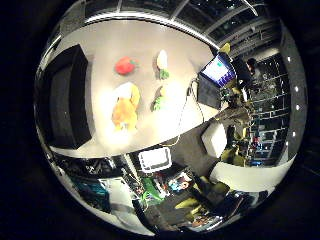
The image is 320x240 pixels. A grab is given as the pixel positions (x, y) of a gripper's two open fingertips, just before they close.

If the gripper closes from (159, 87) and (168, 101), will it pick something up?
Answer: Yes

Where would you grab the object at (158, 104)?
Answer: [[158, 88], [169, 100]]

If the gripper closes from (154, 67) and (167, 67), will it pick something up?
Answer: Yes

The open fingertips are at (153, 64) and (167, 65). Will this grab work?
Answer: Yes

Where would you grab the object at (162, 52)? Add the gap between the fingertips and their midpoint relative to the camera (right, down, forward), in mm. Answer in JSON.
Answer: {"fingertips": [[153, 64], [167, 64]], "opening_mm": 89, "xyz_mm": [-50, -208, 415]}

